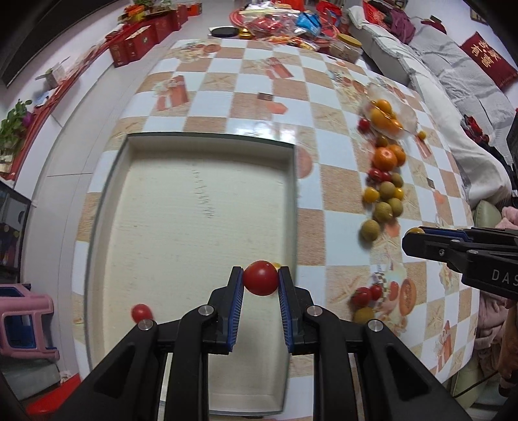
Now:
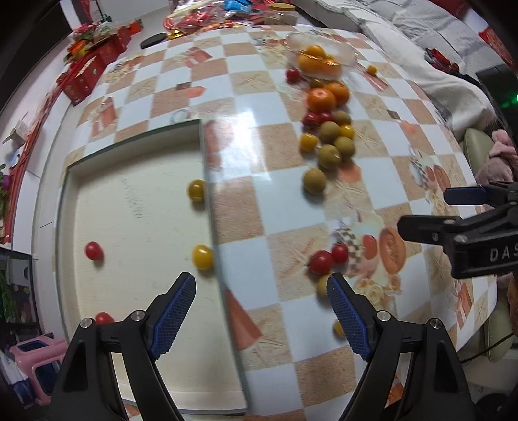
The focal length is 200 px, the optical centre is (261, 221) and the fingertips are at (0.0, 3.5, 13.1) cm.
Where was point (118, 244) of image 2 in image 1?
[178, 238]
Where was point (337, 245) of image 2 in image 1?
[375, 286]
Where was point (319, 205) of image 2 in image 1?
[368, 250]
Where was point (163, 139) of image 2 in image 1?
[251, 148]
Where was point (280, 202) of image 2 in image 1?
[341, 241]
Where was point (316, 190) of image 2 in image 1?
[370, 239]
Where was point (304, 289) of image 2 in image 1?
[343, 315]
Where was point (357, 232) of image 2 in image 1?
[388, 277]
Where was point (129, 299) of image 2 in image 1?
[181, 298]
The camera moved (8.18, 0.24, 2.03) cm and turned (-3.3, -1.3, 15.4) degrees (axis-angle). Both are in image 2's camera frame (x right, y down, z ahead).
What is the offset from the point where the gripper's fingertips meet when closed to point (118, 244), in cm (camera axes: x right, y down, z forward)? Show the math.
In image 1: (178, 238)
Lens distortion: too large to triangulate
Depth: about 17.9 cm
Right of the camera: about -15.7 cm
Down from the camera: about 2.6 cm
From the fingertips = (right, down, depth) - fingertips = (-15.7, 2.6, 17.9) - (0.0, 3.5, 13.1) = (-15.7, -0.9, 4.8) cm
Between the fingers? no
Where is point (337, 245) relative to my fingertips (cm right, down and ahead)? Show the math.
In image 1: (375, 286)
Lens distortion: too large to triangulate
Depth: about 17.7 cm
Right of the camera: about 7.1 cm
Down from the camera: about 2.3 cm
From the fingertips = (right, down, depth) - fingertips = (7.1, 2.3, 17.7) - (0.0, 3.5, 13.1) = (7.1, -1.2, 4.6) cm
Between the fingers? no
